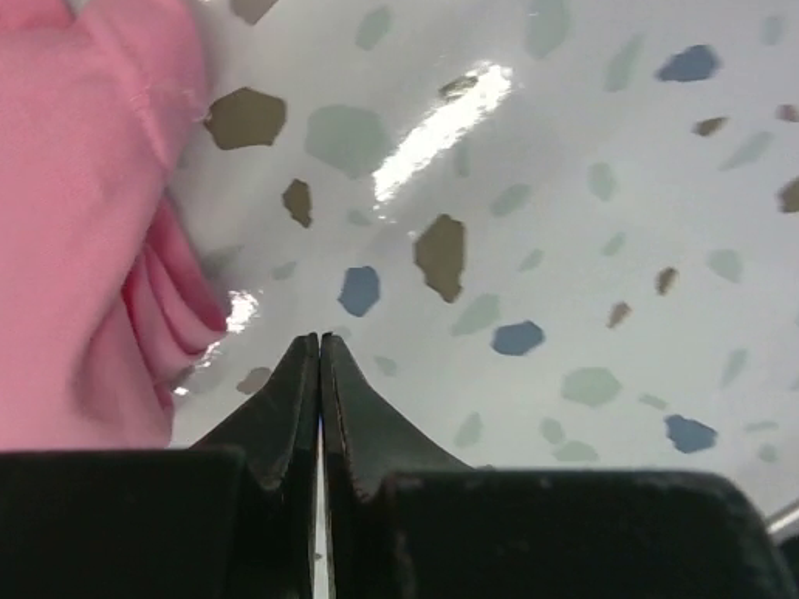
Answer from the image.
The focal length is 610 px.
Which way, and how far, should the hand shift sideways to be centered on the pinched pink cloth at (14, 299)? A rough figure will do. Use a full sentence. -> Measured sideways from the fingers, the position of the pinched pink cloth is 8 cm to the left.
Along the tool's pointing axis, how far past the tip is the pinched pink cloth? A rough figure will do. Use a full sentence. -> The remaining forward travel before the fingers are even with the pinched pink cloth is 2 cm.
